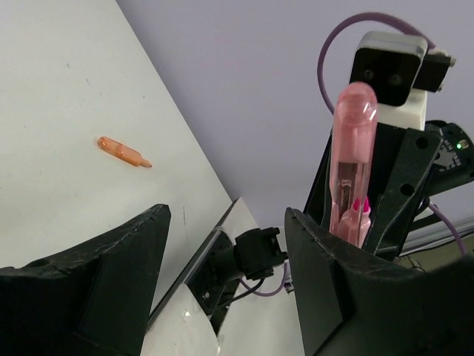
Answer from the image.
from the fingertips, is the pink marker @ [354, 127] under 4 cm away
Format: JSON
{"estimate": false}
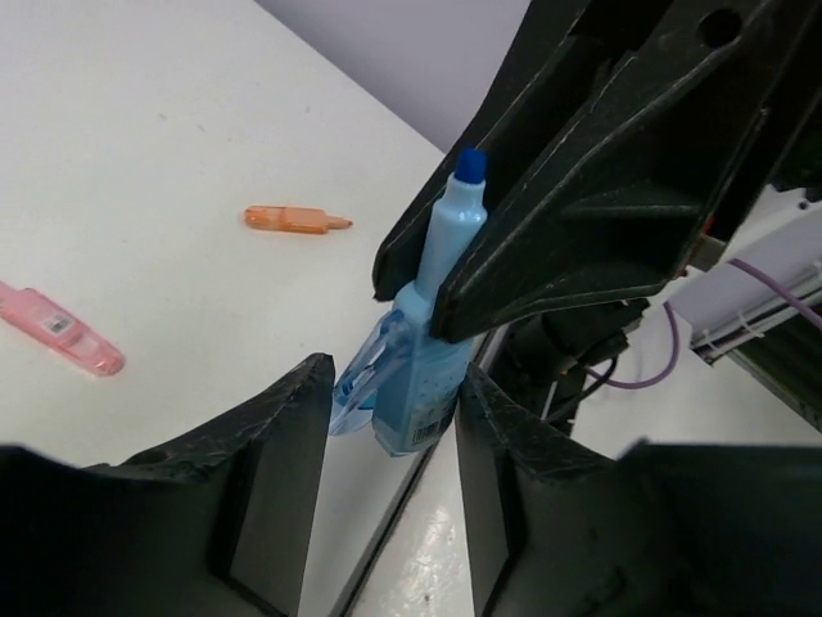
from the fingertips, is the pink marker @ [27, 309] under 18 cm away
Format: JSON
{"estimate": false}
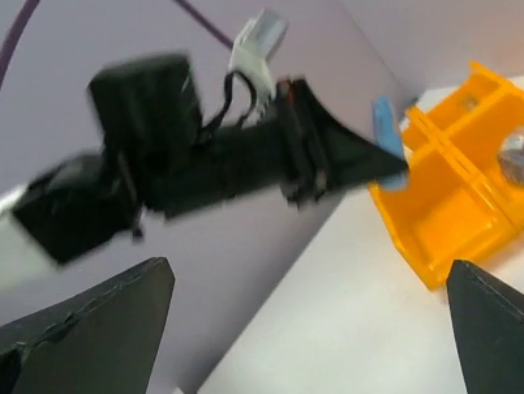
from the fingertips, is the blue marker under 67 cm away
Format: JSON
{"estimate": true}
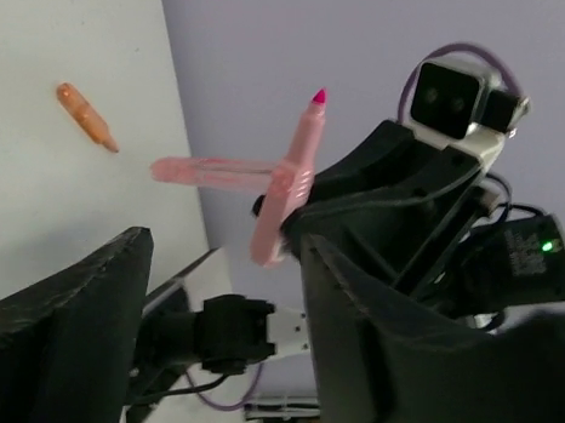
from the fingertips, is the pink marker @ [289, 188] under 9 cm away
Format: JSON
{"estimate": true}
